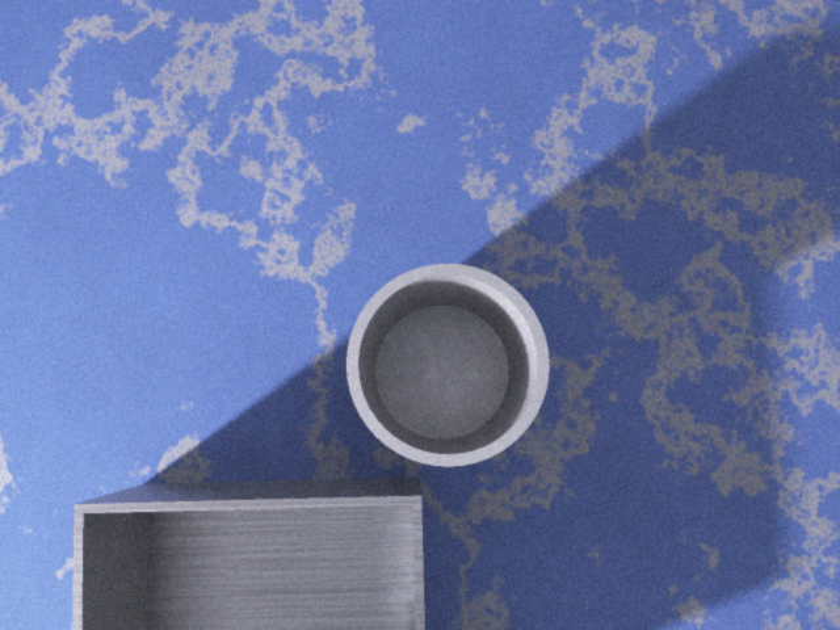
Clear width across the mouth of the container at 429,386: 0.068 m
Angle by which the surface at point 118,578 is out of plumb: 0°
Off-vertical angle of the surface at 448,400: 90°
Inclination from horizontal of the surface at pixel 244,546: 0°
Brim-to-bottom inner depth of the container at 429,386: 0.088 m
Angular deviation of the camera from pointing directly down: 6°
